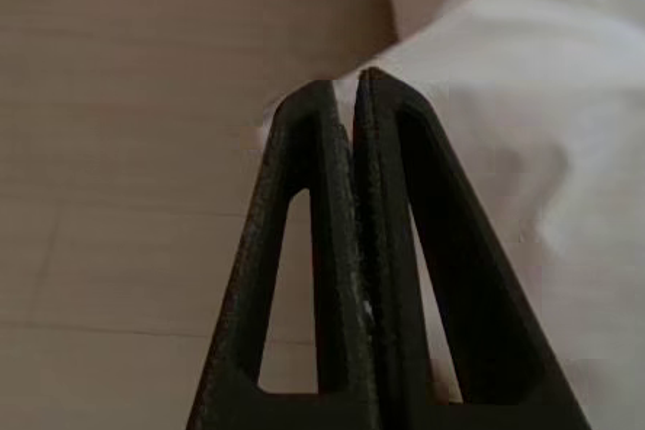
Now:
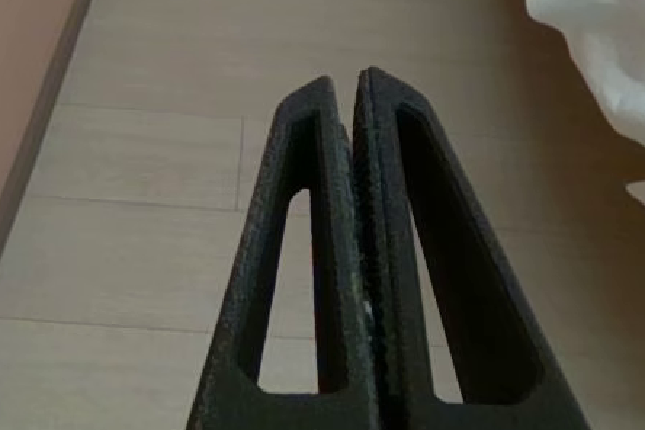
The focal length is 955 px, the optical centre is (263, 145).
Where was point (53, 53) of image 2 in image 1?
out of view
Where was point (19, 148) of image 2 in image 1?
out of view
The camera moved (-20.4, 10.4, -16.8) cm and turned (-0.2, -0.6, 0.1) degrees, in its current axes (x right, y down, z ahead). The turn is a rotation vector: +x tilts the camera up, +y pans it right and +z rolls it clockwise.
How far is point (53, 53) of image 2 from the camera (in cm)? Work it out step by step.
Match in image 1: out of view, so can't triangulate
Depth ≈ 131.5 cm
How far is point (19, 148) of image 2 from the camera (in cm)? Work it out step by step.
Match in image 1: out of view, so can't triangulate
Depth ≈ 116.2 cm
